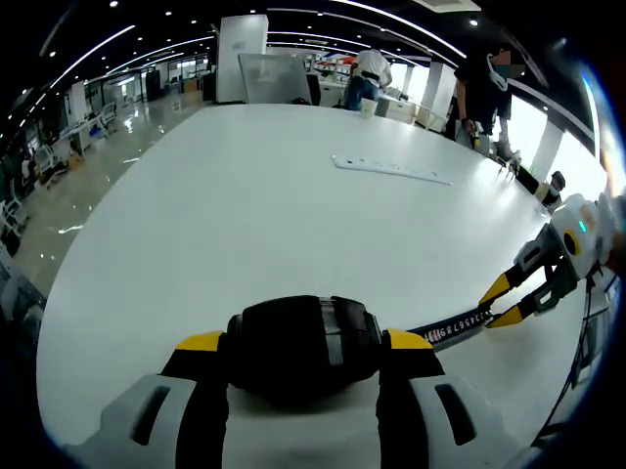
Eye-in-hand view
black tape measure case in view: yes
